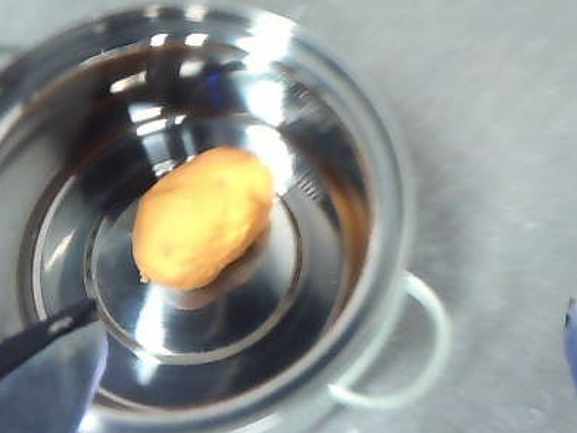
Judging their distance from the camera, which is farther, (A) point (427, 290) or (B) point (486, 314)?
(B) point (486, 314)

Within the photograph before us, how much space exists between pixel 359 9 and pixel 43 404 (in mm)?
492

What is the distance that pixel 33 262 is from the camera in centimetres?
39.4

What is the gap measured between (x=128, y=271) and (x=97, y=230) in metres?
0.032

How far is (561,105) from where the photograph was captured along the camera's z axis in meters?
0.513

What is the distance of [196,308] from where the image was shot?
1.393ft

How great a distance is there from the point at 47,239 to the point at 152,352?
0.092 meters

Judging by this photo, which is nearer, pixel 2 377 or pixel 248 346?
pixel 2 377

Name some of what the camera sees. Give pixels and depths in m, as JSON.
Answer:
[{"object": "pot", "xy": [384, 192], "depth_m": 0.345}, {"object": "potato", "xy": [203, 217], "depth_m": 0.369}]

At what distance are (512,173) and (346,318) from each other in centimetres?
23.4

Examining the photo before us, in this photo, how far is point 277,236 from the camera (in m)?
0.433

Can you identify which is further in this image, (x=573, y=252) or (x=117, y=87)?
(x=573, y=252)

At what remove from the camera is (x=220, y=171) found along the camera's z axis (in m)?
0.377

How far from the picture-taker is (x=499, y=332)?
449mm

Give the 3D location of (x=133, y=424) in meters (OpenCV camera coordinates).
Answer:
(-0.068, 0.091, 0.302)

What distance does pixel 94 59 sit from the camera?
367 mm

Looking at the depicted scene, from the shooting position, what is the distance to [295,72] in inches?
14.40

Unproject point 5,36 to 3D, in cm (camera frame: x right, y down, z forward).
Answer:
(-22.1, -14.2, 53.4)
